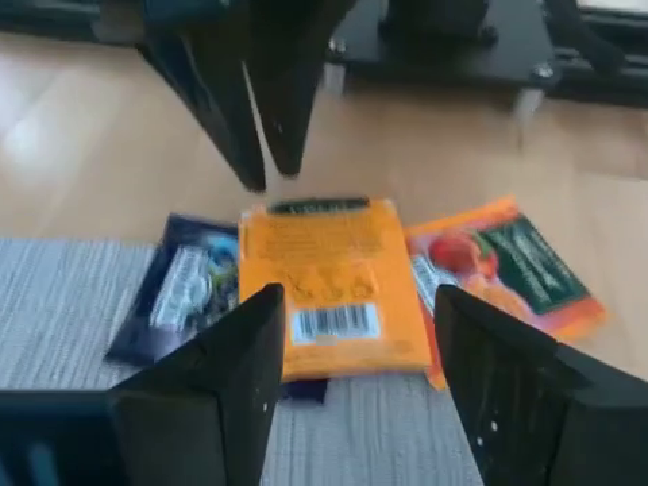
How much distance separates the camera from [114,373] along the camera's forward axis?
14.8cm

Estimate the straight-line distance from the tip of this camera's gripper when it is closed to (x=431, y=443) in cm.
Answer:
6.1

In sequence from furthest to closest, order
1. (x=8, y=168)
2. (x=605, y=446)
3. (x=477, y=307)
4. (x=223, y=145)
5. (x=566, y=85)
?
(x=566, y=85)
(x=8, y=168)
(x=223, y=145)
(x=477, y=307)
(x=605, y=446)

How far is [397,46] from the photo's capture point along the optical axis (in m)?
0.233

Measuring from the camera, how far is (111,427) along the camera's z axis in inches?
1.39

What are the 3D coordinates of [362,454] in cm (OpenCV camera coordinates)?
(1.2, 6.7, 13.8)

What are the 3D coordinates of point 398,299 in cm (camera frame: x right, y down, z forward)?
(2.7, 2.0, 15.9)

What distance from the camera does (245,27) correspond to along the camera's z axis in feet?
0.441

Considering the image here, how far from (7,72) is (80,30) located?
1.93 inches

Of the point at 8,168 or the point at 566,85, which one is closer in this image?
the point at 8,168

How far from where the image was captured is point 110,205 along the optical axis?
192 millimetres

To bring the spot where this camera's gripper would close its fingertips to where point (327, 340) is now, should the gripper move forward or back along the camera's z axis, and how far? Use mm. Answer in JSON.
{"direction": "forward", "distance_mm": 40}

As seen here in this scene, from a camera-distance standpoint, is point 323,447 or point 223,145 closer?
point 323,447

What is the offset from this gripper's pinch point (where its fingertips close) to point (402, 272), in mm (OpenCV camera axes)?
(21, -8, 56)

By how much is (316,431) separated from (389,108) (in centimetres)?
17.3

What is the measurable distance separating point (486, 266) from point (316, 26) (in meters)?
0.113

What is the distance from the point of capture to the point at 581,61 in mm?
250

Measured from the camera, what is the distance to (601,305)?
0.175 meters

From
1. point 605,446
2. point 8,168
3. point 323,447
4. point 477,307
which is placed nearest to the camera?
point 605,446

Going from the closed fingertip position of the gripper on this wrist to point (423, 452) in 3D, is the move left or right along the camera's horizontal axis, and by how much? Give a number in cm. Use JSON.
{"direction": "right", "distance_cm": 2.3}

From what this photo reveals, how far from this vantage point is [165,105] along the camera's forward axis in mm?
235

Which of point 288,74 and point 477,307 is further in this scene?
point 288,74

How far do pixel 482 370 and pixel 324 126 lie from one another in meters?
0.174

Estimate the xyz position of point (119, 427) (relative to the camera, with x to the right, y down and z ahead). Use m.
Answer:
(-0.018, 0.016, 0.037)

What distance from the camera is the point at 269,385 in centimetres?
9.1

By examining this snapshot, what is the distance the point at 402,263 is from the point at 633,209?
0.407ft

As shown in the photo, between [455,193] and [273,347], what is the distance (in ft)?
0.465
